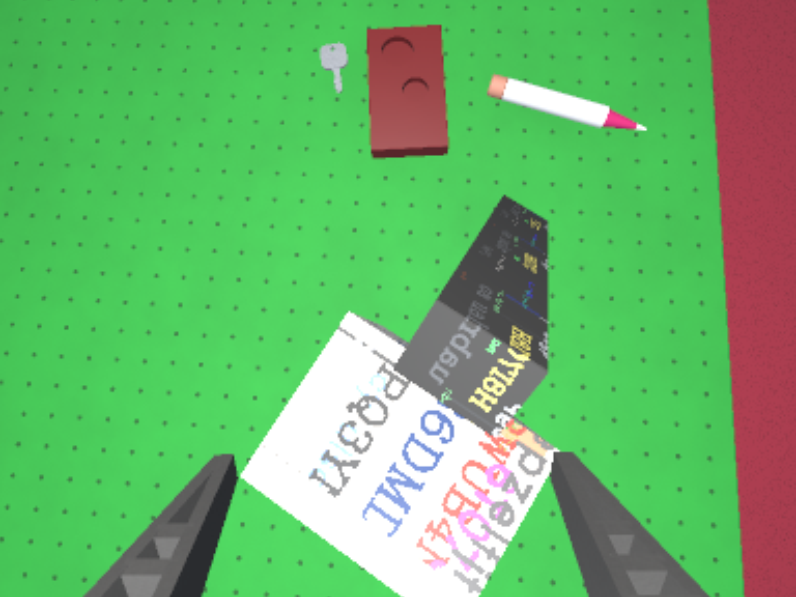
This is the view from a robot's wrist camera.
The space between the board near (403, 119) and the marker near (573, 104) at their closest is 3.6 cm.
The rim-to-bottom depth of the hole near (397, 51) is 0.6 cm.
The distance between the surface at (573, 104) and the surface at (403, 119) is 13.8 cm.
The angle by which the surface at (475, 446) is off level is 0 deg.
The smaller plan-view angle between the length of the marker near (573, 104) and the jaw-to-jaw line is 19 deg.
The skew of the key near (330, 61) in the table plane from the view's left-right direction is 81 deg.
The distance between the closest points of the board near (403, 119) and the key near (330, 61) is 1.9 cm.
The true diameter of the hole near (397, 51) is 2.7 cm.
